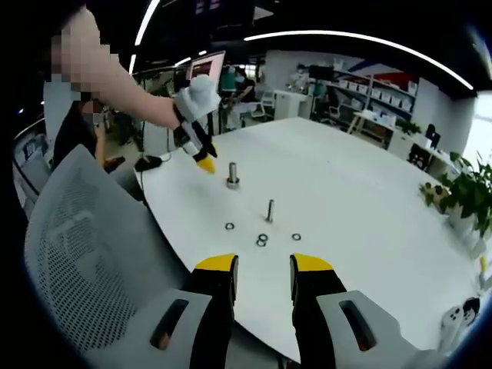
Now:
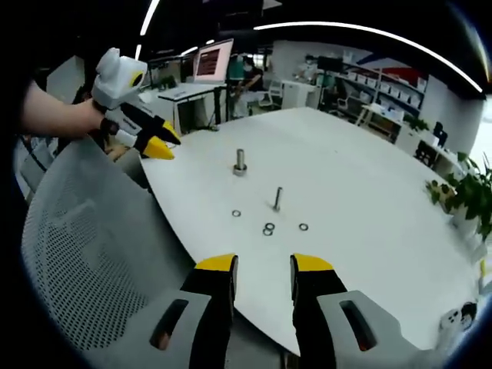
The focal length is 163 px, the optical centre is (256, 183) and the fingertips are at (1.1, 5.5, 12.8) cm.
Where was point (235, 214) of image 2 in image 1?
[228, 226]
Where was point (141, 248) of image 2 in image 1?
[138, 260]
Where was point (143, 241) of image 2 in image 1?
[139, 253]
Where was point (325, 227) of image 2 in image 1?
[319, 235]
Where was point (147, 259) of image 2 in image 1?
[144, 270]
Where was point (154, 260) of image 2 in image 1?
[151, 271]
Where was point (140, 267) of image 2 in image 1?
[137, 278]
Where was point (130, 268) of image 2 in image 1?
[127, 279]
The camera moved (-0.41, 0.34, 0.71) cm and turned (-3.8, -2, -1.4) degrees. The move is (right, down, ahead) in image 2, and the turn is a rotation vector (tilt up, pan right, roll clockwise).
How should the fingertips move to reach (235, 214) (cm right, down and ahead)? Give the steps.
Match in image 1: (228, 226)
Lens distortion: small
Without the rotation = (228, 226) rotated by (3.8, 2, 1.4) degrees = (233, 214)
Shift in x = 233 − 235 = -2 px, too small to triangulate
Depth by eye ≈ 32.4 cm
Right of the camera ≈ -4.4 cm
Down from the camera ≈ 6.3 cm
Offset = (right, down, depth) − fingertips = (-4.4, 6.3, 32.4) − (1.1, 5.5, 12.8) = (-5.5, 0.8, 19.6) cm
If I closed now, would that point be between the fingertips? no
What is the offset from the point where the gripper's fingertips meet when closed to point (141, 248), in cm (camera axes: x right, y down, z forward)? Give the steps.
Match in image 1: (138, 260)
Lens distortion: too large to triangulate
Depth by eye ≈ 22.8 cm
Right of the camera ≈ -21.4 cm
Down from the camera ≈ 12.2 cm
Offset = (right, down, depth) − fingertips = (-21.4, 12.2, 22.8) − (1.1, 5.5, 12.8) = (-22.5, 6.7, 10.0) cm
If I closed now, would that point be between the fingertips? no
